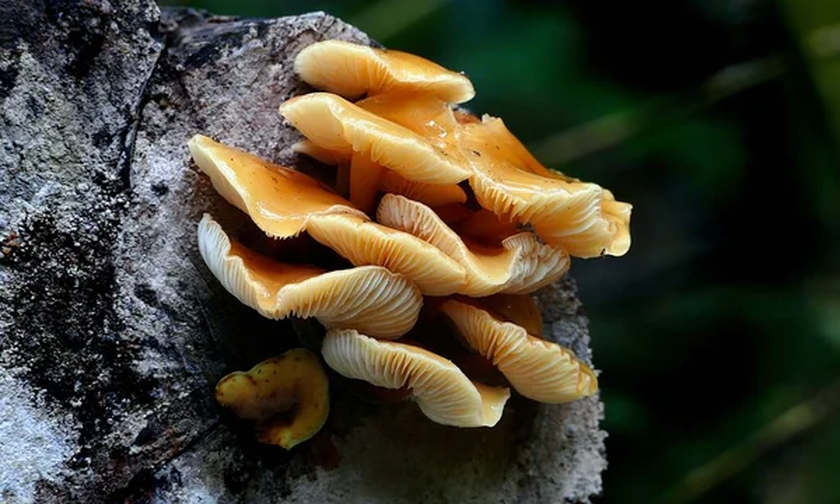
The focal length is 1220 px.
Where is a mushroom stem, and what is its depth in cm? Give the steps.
Pixel: (364, 182)
Opposite edges: (361, 154), (364, 212)
Apparent size = √((364 − 361)² + (212 − 154)²) = 58 px
Actual size ≈ 1.1 cm
Depth = focal length × actual size ÷ apparent size = 1220 × 1.1 ÷ 58 = 23.1 cm
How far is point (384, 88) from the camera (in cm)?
24.4
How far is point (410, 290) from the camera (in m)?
0.22
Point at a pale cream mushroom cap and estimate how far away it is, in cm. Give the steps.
Pixel: (311, 287)
Opposite edges: (202, 256), (417, 315)
Apparent size = √((417 − 202)² + (315 − 256)²) = 223 px
Actual size ≈ 4.0 cm
Depth = focal length × actual size ÷ apparent size = 1220 × 4.0 ÷ 223 = 21.9 cm
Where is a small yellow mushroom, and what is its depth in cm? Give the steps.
Pixel: (280, 396)
Opposite edges: (216, 395), (328, 398)
Apparent size = √((328 − 216)² + (398 − 395)²) = 112 px
Actual size ≈ 2.2 cm
Depth = focal length × actual size ÷ apparent size = 1220 × 2.2 ÷ 112 = 24.0 cm
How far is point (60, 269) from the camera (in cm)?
22.2
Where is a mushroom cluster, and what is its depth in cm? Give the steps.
Pixel: (412, 238)
Opposite edges: (193, 137), (597, 385)
Apparent size = √((597 − 193)² + (385 − 137)²) = 474 px
Actual size ≈ 8.9 cm
Depth = focal length × actual size ÷ apparent size = 1220 × 8.9 ÷ 474 = 22.9 cm
